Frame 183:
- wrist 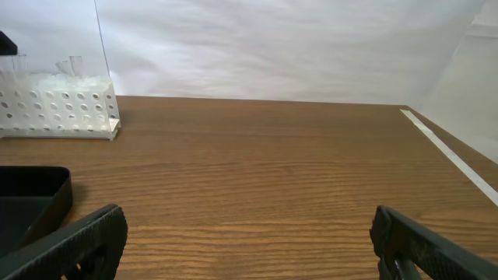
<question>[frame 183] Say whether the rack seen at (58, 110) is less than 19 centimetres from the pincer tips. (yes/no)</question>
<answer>No.</answer>
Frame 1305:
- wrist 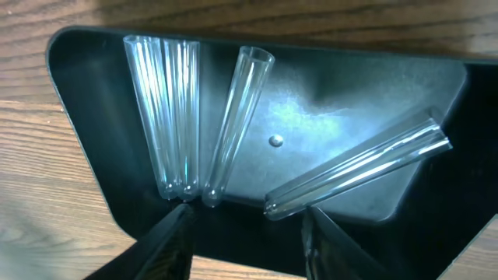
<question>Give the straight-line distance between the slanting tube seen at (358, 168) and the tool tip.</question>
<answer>Something like 8.3 centimetres.</answer>
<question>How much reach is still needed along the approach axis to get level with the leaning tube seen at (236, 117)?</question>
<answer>Close to 6.3 centimetres.</answer>
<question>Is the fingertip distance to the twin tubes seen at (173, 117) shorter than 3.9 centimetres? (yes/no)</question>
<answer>No.</answer>
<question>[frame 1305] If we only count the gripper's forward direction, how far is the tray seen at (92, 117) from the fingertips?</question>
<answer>The tray seen at (92, 117): 4.0 centimetres.</answer>
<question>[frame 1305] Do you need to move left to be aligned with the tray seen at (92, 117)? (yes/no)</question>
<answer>Yes.</answer>
